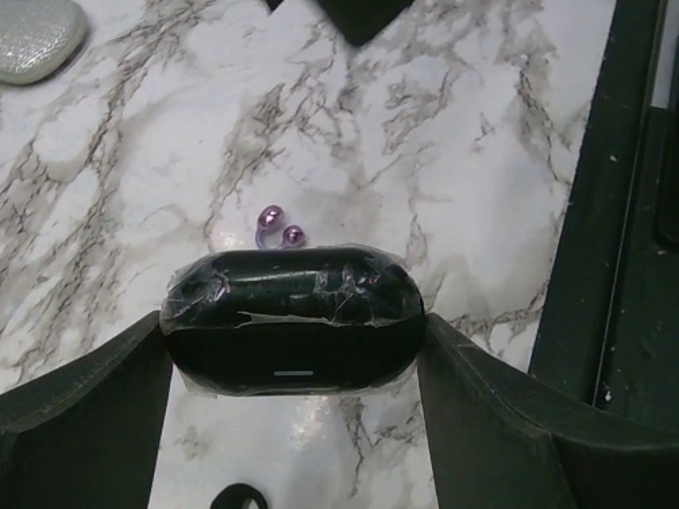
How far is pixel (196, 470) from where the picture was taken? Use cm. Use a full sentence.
Pixel (196, 470) appears at a camera distance of 24.8 centimetres.
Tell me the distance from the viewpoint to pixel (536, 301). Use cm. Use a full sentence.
Looking through the camera, pixel (536, 301) is about 28.7 centimetres away.
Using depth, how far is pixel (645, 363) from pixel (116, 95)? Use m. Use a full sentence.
Measured in 3D, the distance from pixel (645, 363) to pixel (116, 95) is 0.380 metres.
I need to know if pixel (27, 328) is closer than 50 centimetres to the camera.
Yes.
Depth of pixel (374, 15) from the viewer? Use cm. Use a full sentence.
In this image, the depth of pixel (374, 15) is roughly 7.9 centimetres.
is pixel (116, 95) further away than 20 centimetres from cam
Yes.
